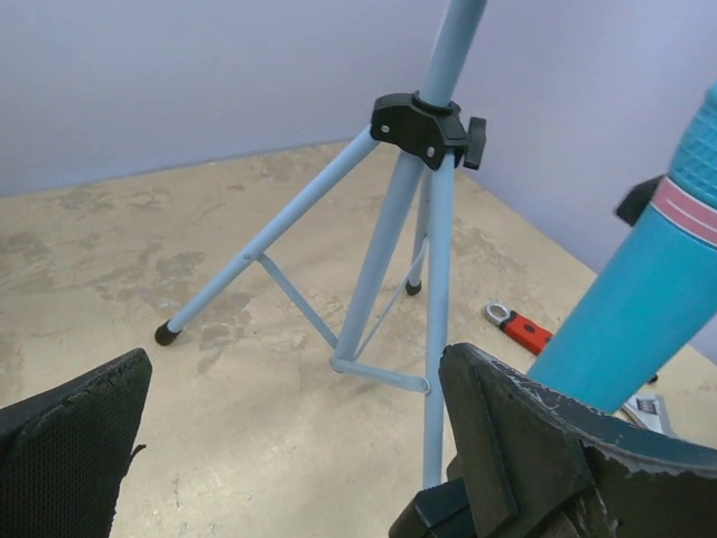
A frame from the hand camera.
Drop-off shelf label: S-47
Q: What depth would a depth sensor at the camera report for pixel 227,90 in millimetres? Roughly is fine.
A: About 684 mm.
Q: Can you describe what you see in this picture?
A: A pale blue tripod stand with black fittings is on a worn beige surface, with a red-handled tool and a bright blue cylinder to the right and dark gripper fingers in the foreground.
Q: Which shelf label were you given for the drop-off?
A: The drop-off shelf label is S-47.
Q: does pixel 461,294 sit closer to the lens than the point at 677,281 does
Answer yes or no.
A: no
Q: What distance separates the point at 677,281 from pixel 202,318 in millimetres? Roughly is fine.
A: About 434 mm.
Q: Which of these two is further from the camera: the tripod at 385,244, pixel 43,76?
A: I think pixel 43,76.
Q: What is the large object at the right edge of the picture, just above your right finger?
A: A bright blue cylinder with a pink band
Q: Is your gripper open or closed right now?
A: My gripper is open.
